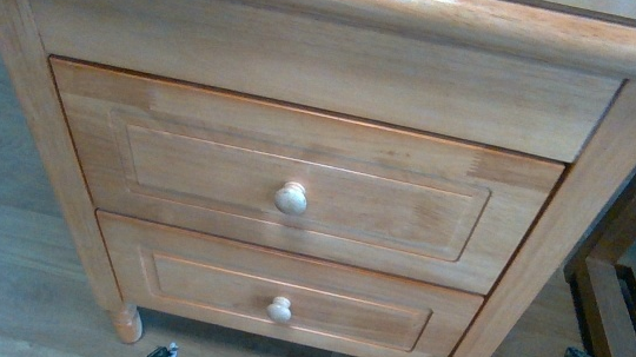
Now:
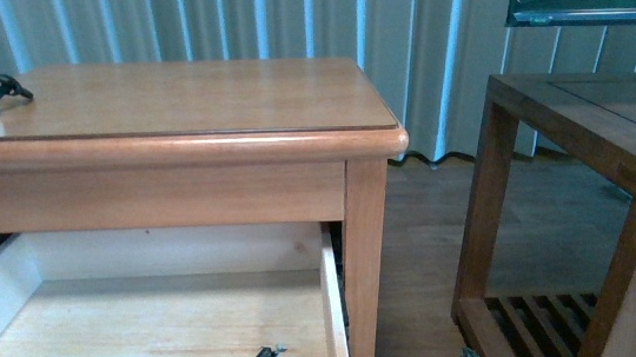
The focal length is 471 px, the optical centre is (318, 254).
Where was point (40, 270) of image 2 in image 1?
hidden
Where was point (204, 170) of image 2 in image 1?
[411, 43]
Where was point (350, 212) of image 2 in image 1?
[587, 155]
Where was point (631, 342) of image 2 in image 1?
out of view
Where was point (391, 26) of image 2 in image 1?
out of view
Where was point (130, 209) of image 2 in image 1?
[286, 74]
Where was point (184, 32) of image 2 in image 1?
out of view
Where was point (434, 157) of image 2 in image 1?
hidden
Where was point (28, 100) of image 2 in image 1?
out of view
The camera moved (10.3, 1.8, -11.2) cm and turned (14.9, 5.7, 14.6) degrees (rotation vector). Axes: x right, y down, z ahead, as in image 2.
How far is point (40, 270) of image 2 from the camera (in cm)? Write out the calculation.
In image 1: hidden, so can't triangulate
Depth by eye ~ 55.6 cm
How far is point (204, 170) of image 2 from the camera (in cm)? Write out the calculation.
In image 1: (411, 43)
Lens distortion: small
With the camera's turn undone = (411, 43) rotated by (-14.9, -5.7, -14.6) degrees = (322, 169)
Shift in x = 322 - 204 = 118 px
Pixels from centre = 322 - 318 = 4 px
Depth = (focal length * move right - pixels from centre * move ahead) / shift = (471 * 10.3 - 4 * (-11.2)) / 118 = (4851.3 - (-44.8)) / 118 = 4896.1 / 118 = 41.5 cm
